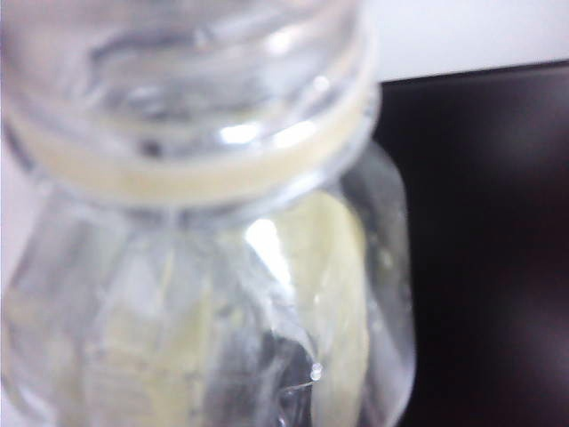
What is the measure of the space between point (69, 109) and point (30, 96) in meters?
0.020

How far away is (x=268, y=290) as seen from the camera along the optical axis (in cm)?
19.9

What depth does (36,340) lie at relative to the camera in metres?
0.183

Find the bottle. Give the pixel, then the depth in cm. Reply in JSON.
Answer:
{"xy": [222, 267], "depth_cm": 20.4}

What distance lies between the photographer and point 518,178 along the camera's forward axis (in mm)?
191

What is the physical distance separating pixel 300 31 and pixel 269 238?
5.34 inches

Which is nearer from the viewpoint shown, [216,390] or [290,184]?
[216,390]

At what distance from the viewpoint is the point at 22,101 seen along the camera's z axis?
219 millimetres

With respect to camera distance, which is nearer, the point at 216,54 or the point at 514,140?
the point at 514,140

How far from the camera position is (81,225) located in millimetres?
211

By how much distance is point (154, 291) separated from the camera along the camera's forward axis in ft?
0.654

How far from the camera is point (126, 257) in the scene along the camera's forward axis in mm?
208

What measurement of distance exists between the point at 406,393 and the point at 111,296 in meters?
0.151

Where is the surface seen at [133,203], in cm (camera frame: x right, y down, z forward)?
(-8.6, -0.5, 22.5)

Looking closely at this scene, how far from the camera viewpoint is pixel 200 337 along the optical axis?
0.186m

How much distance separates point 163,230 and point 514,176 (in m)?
0.178

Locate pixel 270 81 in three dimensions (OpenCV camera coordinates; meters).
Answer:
(-0.012, -0.083, 0.258)
